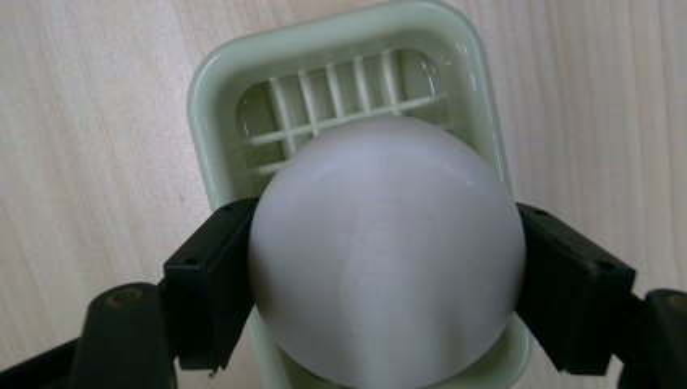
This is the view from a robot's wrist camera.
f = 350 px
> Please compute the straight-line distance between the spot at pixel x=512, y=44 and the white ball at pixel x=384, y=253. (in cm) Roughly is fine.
10
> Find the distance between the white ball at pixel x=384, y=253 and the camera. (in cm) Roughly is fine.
7
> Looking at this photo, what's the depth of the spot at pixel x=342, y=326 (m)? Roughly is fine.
0.07
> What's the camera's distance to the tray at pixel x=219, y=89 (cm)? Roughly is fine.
10
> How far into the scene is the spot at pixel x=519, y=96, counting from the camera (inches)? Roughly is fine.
5
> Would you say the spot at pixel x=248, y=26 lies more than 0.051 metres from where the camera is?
Yep
